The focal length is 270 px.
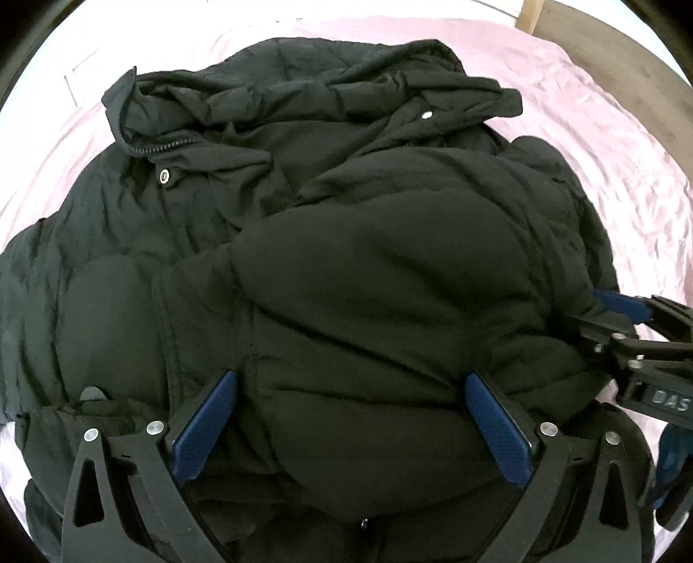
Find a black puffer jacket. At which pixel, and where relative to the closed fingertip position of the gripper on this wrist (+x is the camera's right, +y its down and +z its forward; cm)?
(347,269), offset (-0.1, -4.4, -3.8)

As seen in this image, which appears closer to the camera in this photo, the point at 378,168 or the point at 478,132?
the point at 378,168

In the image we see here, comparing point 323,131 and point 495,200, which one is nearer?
point 495,200

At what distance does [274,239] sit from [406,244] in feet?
0.162

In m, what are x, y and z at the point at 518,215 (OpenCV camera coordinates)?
(0.082, -0.039, 0.108)

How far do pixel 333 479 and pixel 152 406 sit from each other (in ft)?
0.287

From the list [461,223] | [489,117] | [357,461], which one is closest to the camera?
[357,461]

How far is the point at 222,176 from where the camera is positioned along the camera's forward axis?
0.144m

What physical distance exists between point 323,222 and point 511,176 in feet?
0.359

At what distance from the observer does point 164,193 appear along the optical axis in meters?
0.144

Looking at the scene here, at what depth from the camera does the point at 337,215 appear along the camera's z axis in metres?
0.098

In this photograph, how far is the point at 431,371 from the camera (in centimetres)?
9.3

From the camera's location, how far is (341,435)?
3.21 inches

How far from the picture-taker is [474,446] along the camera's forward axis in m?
0.081

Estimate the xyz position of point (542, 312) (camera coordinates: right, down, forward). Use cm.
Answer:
(9.3, 0.8, 10.6)

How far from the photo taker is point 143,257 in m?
0.123

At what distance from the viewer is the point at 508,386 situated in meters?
0.097

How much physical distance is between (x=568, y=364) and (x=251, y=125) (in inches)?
11.04

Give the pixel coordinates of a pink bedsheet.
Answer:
[607,143]
